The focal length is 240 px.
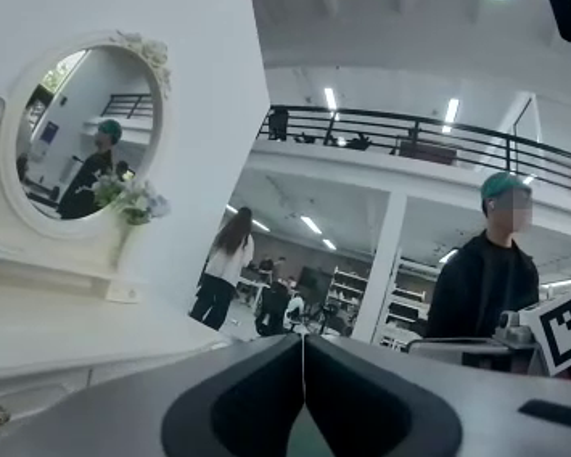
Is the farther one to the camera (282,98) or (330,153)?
(282,98)

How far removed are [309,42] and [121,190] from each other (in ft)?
16.200

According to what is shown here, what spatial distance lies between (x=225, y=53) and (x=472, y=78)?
4644 millimetres

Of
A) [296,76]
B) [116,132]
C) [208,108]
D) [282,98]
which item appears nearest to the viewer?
[116,132]

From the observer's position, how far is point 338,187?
327.7cm

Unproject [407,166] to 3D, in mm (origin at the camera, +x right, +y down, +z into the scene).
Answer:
(1514, -765, 2741)

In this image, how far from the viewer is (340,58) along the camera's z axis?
4.068 metres

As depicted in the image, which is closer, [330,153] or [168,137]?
[168,137]

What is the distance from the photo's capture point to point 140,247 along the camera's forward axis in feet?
3.192

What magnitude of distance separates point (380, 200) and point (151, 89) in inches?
119.10

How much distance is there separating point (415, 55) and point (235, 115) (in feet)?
13.825

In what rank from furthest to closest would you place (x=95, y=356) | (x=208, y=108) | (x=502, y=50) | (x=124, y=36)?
1. (x=502, y=50)
2. (x=208, y=108)
3. (x=124, y=36)
4. (x=95, y=356)

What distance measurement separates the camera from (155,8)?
0.657m

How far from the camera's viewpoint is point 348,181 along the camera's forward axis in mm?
3017

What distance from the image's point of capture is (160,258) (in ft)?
3.556

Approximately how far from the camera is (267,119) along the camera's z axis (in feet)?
12.960

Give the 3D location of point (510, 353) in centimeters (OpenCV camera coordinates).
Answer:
(23.3, 13.5, 18.1)

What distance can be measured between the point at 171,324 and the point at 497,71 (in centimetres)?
557.4

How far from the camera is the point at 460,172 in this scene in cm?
249.1

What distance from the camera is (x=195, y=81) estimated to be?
37.89 inches

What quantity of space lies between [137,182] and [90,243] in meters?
0.275

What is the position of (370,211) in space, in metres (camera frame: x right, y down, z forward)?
(1.363, -0.266, 3.734)

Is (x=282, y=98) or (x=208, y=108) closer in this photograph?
(x=208, y=108)
